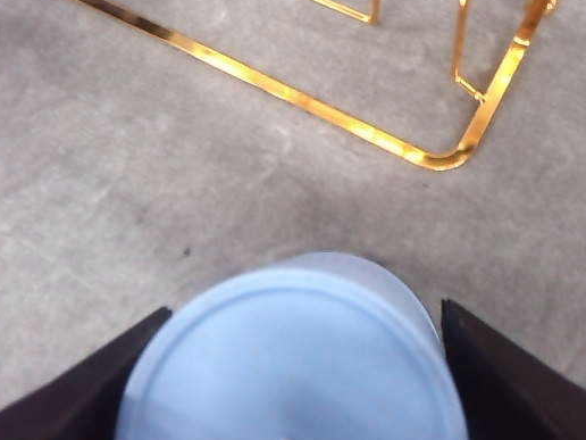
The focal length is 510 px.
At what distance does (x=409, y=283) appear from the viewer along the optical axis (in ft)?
0.617

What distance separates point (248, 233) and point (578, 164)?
0.411 feet

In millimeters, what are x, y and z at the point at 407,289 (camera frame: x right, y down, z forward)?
(41, 25, 184)

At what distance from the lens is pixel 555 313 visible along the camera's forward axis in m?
0.179

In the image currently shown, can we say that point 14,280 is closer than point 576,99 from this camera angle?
No

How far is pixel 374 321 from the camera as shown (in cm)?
8.1

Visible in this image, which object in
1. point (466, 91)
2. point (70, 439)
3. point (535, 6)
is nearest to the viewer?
point (70, 439)

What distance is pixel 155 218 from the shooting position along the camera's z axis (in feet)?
0.679

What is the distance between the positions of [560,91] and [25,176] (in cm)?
21.7

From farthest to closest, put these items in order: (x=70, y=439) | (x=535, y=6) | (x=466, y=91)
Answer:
(x=466, y=91) > (x=535, y=6) > (x=70, y=439)

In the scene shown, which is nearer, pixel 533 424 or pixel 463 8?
pixel 533 424

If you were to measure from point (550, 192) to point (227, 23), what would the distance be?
0.145m

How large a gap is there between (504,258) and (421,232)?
0.099 ft

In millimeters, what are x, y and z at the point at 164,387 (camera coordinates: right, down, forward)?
(-21, 27, 86)

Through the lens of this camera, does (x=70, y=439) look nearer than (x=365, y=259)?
Yes

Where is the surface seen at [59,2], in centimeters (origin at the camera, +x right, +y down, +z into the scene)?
(-10.4, -9.7, 23.0)

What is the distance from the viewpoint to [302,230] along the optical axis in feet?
0.647

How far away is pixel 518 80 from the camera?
19.3 cm

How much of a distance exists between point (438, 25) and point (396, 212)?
77 mm

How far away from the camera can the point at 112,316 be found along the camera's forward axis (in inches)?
8.01

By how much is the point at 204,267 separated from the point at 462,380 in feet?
0.392

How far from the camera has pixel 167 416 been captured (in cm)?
8.6

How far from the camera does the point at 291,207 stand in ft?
0.654
